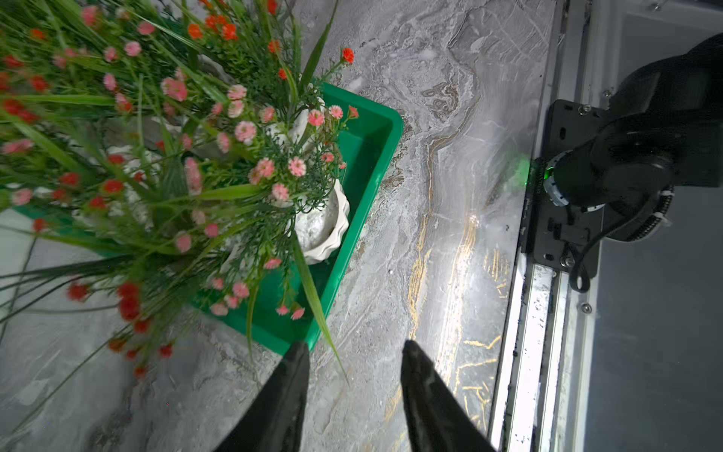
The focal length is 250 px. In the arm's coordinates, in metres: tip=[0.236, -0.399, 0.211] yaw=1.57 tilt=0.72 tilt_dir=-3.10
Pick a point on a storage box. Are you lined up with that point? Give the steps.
Storage box: at (368, 156)
Going straight down, the gripper lands at: (362, 308)
Error right in the picture ≈ 0.008 m
Error up in the picture ≈ 0.168 m
Picture right, in the arm's axes = (cos(yaw), sin(yaw)) = (cos(1.57), sin(1.57)) = (0.001, 1.000)
Picture up, in the arm's axes = (-sin(yaw), cos(yaw)) = (-1.000, 0.001)
Move = error right · picture right + error up · picture up = 0.008 · (0.001, 1.000) + 0.168 · (-1.000, 0.001) = (-0.168, 0.008) m
Target = tip + move = (0.236, -0.399) + (-0.168, 0.008) = (0.068, -0.391) m
Distance to move = √((-0.168)² + 0.008²) = 0.168 m
Lined up (within 0.02 m)? 0.168 ≥ 0.02, so no
